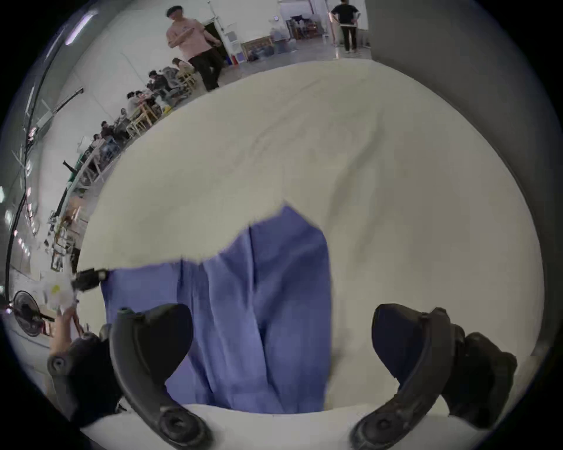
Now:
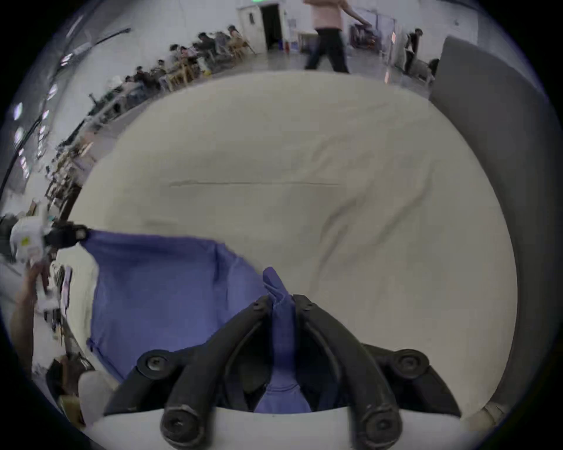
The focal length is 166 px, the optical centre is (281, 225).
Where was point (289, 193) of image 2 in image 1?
[237, 187]
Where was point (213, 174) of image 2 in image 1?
[175, 194]
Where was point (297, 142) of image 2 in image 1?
[240, 140]
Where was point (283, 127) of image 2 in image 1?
[228, 132]
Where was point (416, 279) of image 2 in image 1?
[395, 230]
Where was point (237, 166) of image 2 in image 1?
[193, 180]
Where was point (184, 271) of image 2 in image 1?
[164, 285]
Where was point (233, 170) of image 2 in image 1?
[190, 185]
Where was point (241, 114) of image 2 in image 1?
[193, 135]
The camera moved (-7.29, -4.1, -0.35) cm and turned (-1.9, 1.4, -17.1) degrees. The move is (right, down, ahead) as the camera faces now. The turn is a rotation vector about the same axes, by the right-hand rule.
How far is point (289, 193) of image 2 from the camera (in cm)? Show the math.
In image 1: (237, 187)
Lens distortion: small
With the camera's turn undone = (237, 187) rotated by (1.9, -1.4, 17.1) degrees = (246, 169)
Disparity in x = 246 − 289 = -43 px
Pixels from centre = 246 − 281 = -35 px
Depth = (focal length × move right − pixels from centre × move ahead) ÷ disparity = (166 × (-7.29) − (-35) × (-0.35)) ÷ (-43) = (-1210.14 − 12.25) ÷ (-43) = -1222.39 ÷ (-43) = 28.4 cm
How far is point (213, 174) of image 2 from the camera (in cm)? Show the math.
In image 1: (175, 194)
Lens distortion: too large to triangulate
Estimated depth ≈ 31.9 cm
